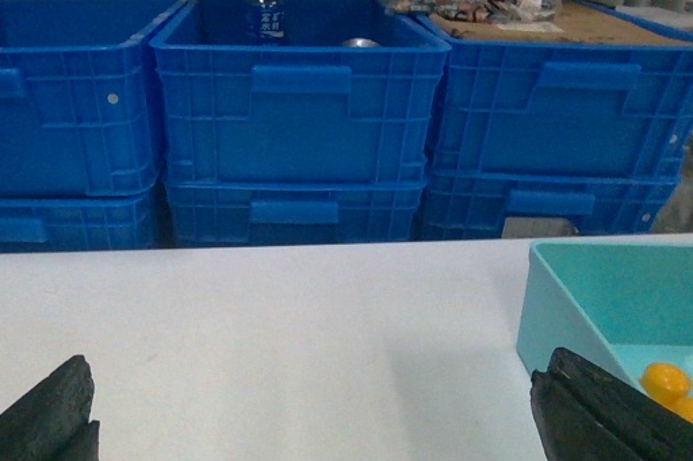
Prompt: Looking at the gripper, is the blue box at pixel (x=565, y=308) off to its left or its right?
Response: right

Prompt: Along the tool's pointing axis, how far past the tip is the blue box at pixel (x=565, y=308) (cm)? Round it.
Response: 22

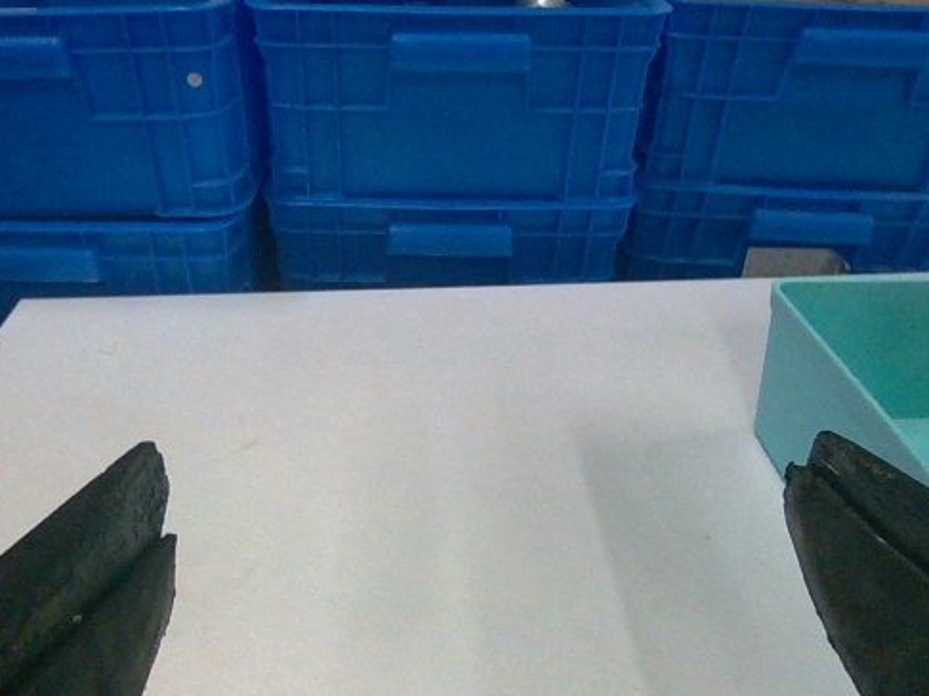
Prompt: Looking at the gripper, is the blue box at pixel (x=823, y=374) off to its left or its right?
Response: right

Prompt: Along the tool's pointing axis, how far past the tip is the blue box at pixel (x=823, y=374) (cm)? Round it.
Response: 23

